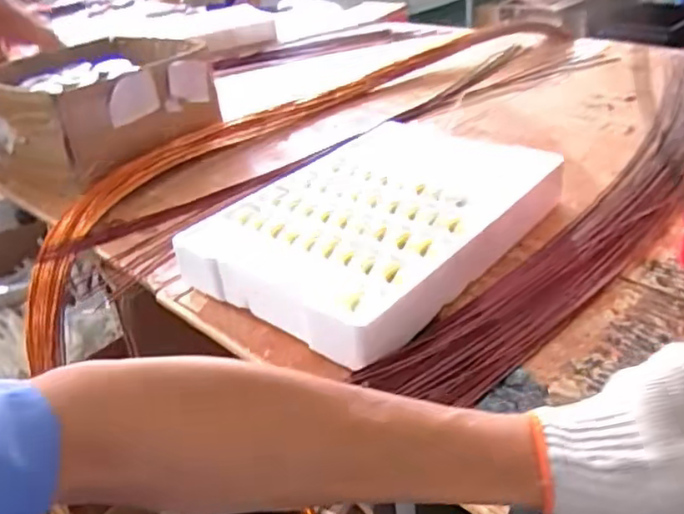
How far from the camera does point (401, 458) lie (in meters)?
0.314

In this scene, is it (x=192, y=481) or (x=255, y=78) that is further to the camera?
(x=255, y=78)

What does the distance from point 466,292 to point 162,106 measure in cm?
63.9

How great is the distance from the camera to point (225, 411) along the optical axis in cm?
31.8

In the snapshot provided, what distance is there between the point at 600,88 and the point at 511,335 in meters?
0.762

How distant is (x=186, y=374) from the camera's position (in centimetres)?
32.6

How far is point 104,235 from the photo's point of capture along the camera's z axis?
0.894 metres

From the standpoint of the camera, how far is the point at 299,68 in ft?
5.462

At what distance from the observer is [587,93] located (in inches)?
46.36

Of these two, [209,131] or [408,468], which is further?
[209,131]

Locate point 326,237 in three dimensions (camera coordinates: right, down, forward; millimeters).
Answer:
(-17, -22, 708)

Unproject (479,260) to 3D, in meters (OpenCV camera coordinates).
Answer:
(0.149, 0.004, 0.685)

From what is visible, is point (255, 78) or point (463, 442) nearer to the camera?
point (463, 442)

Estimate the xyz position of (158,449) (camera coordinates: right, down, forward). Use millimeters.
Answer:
(-91, 95, 310)

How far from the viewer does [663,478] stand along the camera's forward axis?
0.911 ft

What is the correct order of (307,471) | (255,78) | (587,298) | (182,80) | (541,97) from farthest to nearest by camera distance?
(255,78) → (541,97) → (182,80) → (587,298) → (307,471)

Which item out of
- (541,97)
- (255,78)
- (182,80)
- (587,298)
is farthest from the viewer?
(255,78)

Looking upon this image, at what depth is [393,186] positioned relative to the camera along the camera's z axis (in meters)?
0.788

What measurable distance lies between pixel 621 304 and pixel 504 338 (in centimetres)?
13.9

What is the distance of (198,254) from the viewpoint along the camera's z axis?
0.697 meters

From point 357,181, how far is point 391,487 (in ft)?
1.769

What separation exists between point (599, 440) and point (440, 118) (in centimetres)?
89.0

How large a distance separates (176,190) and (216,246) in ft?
1.111
